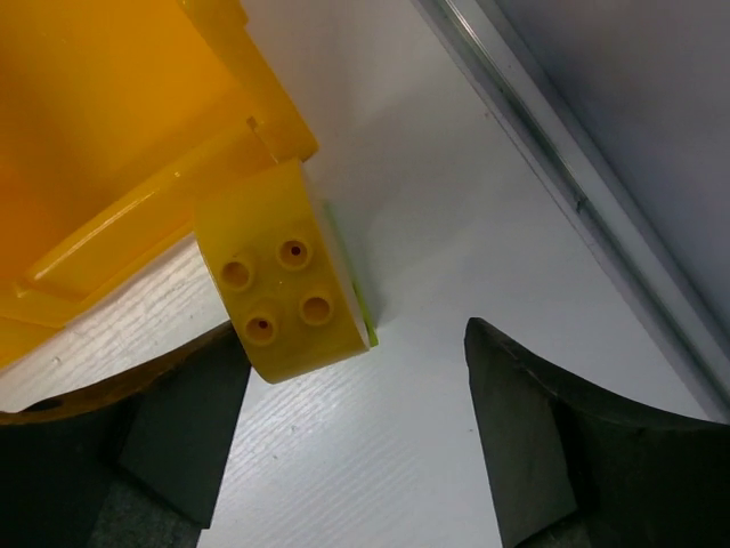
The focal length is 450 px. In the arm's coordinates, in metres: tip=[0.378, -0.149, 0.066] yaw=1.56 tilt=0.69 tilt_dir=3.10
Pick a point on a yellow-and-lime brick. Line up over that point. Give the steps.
Yellow-and-lime brick: pixel (291, 301)
Going straight down, the gripper lands at: (358, 327)
Offset right in the image ≈ -0.016 m
Offset up in the image ≈ 0.017 m
Image right, in the arm's axes = (cos(yaw), sin(yaw)) = (cos(1.56), sin(1.56)) = (0.011, 1.000)
Image up, in the arm's axes = (-sin(yaw), cos(yaw)) = (-1.000, 0.011)
Move = offset right × image right + offset up × image up = -0.016 × (0.011, 1.000) + 0.017 × (-1.000, 0.011) = (-0.017, -0.016) m
Goal = tip + move = (0.378, -0.149) + (-0.017, -0.016) = (0.361, -0.165) m
Length of the move = √((-0.017)² + (-0.016)²) = 0.023 m
Lined up already (within 0.02 m)? 0.023 ≥ 0.02, so no
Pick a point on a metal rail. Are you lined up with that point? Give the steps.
Metal rail: pixel (548, 150)
Going straight down, the gripper lands at: (358, 327)
Offset right in the image ≈ 0.080 m
Offset up in the image ≈ 0.061 m
Image right, in the arm's axes = (cos(yaw), sin(yaw)) = (cos(1.56), sin(1.56)) = (0.011, 1.000)
Image up, in the arm's axes = (-sin(yaw), cos(yaw)) = (-1.000, 0.011)
Move = offset right × image right + offset up × image up = 0.080 × (0.011, 1.000) + 0.061 × (-1.000, 0.011) = (-0.060, 0.081) m
Goal = tip + move = (0.378, -0.149) + (-0.060, 0.081) = (0.318, -0.068) m
Length of the move = √((-0.060)² + 0.081²) = 0.101 m
Lined up (within 0.02 m)? 0.101 ≥ 0.02, so no
